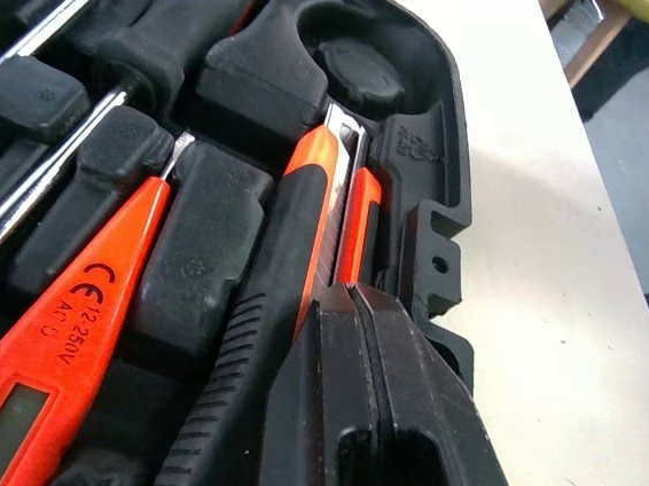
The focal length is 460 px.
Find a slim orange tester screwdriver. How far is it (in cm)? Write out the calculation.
Pixel: (54, 338)
Endpoints: (3, 337), (98, 388)
Apparent size = sqrt((98 - 3)**2 + (388 - 337)**2) = 108 px
Physical size ~ 1.7 cm
Depth = focal length * physical size / apparent size = 460 * 1.7 / 108 = 7.2 cm
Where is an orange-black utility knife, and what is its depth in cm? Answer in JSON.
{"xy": [311, 235], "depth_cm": 10.5}
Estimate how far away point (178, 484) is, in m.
0.068
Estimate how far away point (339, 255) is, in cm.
11.5
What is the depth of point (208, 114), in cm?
12.3
